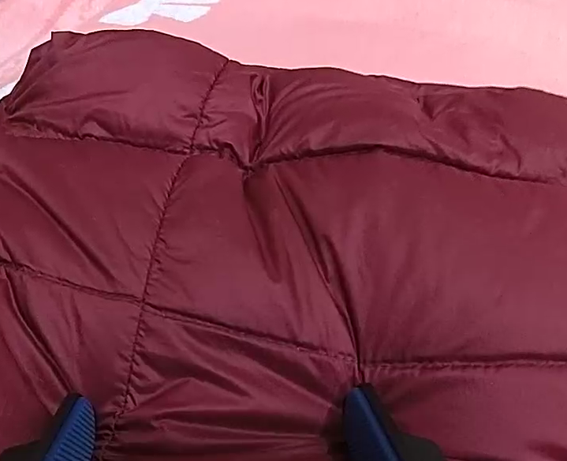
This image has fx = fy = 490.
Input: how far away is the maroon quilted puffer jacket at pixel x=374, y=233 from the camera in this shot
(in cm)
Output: 12.7 cm.
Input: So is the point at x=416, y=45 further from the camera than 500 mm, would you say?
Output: No.
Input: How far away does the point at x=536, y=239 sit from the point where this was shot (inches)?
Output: 4.9 in.
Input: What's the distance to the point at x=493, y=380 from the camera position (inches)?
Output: 4.1 in.
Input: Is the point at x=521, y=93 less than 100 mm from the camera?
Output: No.
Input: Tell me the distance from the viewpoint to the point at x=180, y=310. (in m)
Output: 0.117 m.
